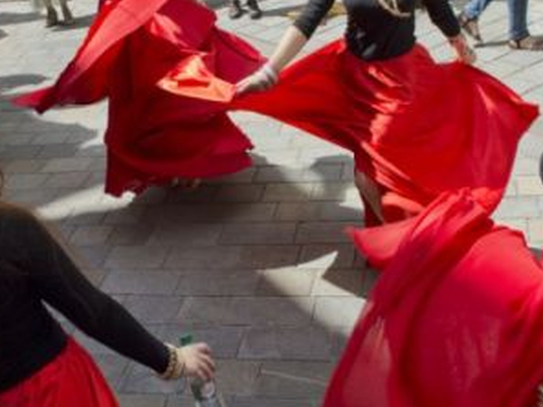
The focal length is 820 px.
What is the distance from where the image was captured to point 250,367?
11.5 ft

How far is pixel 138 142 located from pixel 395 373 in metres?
2.83

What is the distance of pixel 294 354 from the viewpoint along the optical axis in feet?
11.7

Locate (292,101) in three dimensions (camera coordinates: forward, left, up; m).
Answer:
(3.98, -0.10, 0.49)

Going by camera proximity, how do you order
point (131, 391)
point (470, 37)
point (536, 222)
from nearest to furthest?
point (131, 391)
point (536, 222)
point (470, 37)

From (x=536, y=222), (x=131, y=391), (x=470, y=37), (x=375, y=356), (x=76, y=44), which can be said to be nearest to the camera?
(x=375, y=356)

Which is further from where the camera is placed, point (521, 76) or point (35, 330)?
point (521, 76)

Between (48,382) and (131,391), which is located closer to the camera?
(48,382)

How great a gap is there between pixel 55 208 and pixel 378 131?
239 cm

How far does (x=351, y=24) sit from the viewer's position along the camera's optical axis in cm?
382

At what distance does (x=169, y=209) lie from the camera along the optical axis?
4933mm

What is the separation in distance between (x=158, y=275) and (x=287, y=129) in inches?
71.0

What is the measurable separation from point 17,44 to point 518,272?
7.68 m

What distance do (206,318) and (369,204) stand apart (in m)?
0.94

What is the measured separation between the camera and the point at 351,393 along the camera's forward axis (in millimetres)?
2027

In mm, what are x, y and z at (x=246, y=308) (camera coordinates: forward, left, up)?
(3911, 121, -498)

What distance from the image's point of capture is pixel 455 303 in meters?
2.05

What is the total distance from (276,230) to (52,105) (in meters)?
1.45

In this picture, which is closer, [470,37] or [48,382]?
[48,382]

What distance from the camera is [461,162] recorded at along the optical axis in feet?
12.0

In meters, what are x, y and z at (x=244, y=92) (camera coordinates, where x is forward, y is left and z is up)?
(3.80, 0.13, 0.51)

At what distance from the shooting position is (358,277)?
401 centimetres

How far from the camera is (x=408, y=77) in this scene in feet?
12.1
